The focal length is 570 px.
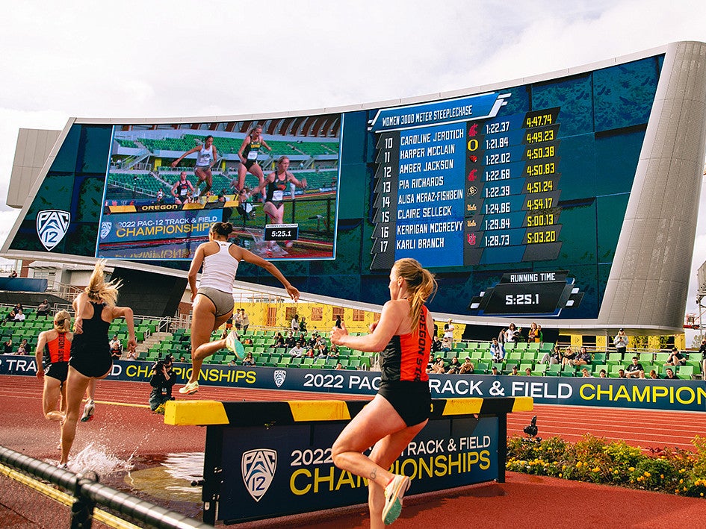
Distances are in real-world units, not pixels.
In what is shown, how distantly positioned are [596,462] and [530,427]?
1769mm

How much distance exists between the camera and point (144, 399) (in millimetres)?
18395

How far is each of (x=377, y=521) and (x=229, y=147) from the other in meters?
27.6

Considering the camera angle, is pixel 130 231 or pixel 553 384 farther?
pixel 130 231

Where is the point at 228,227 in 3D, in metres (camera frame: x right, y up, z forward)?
(-1.31, 0.40, 6.19)

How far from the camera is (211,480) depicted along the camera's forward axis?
15.2 ft

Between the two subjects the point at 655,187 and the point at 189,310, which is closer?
the point at 655,187

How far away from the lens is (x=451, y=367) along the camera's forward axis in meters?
19.4

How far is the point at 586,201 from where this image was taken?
2029 cm

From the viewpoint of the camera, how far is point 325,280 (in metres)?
25.5

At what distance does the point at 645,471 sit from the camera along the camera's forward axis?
22.1 feet

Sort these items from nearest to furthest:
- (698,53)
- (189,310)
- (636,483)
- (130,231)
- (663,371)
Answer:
(636,483) < (663,371) < (698,53) < (130,231) < (189,310)

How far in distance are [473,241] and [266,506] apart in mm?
18244

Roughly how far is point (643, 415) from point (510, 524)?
10.6 m

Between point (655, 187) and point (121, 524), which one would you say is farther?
point (655, 187)

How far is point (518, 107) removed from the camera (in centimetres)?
2243

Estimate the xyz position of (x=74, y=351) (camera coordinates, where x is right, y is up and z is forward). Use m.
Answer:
(-3.02, -0.94, 6.44)

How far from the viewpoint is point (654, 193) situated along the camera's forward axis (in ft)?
63.4

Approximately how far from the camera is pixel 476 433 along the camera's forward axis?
6.92 metres

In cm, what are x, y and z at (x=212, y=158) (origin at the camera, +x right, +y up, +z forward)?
(-710, 538, 2959)

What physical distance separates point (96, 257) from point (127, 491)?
28.1 metres

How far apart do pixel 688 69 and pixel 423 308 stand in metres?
20.6

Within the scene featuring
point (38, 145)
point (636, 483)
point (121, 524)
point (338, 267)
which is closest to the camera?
point (121, 524)
